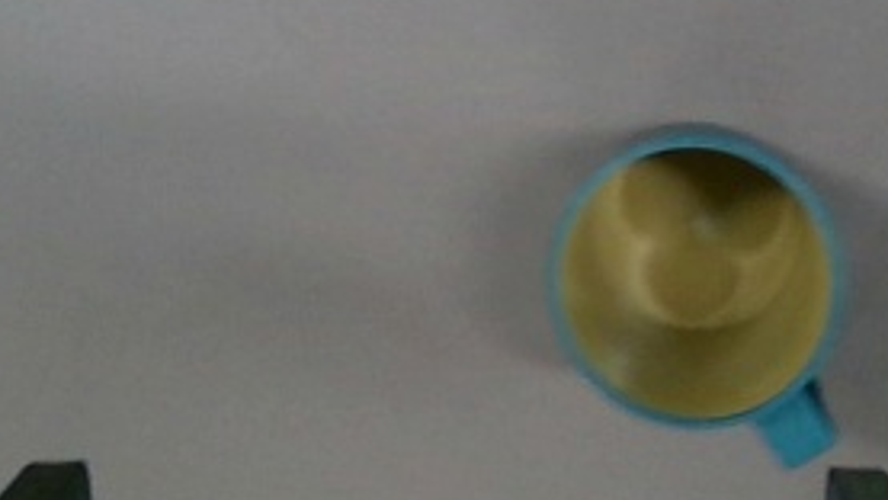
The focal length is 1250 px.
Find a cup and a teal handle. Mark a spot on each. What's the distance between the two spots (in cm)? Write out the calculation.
Cup: pixel (694, 264), depth ~ 44.2 cm
Teal handle: pixel (799, 431), depth ~ 40.0 cm
Gap in the image plane ~ 5.5 cm
Depth gap = 44.2 - 40.0 = 4.2 cm
Straight-line distance = sqrt(gap in the image plane**2 + depth gap**2) = sqrt(5.5**2 + 4.2**2) = 6.9 cm
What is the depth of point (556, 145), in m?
0.45
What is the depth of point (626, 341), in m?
0.42
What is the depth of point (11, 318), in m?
0.48
